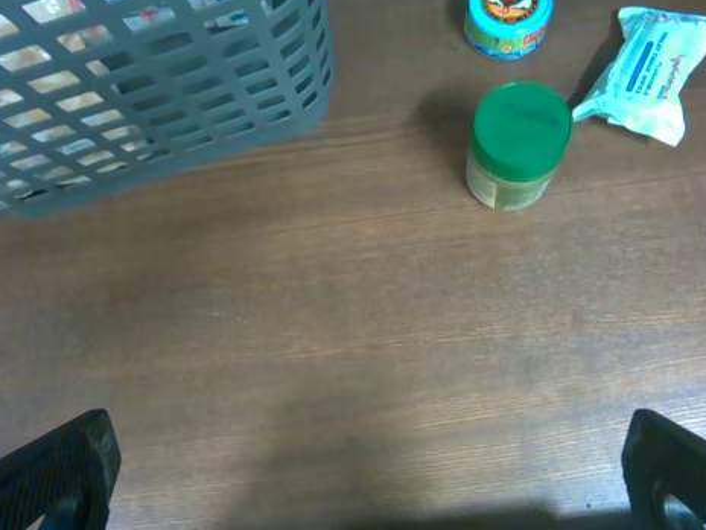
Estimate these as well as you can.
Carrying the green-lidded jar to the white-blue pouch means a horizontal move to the right in the frame.
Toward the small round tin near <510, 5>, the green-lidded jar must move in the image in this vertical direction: up.
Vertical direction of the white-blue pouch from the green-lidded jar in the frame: up
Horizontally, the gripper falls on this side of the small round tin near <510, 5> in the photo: left
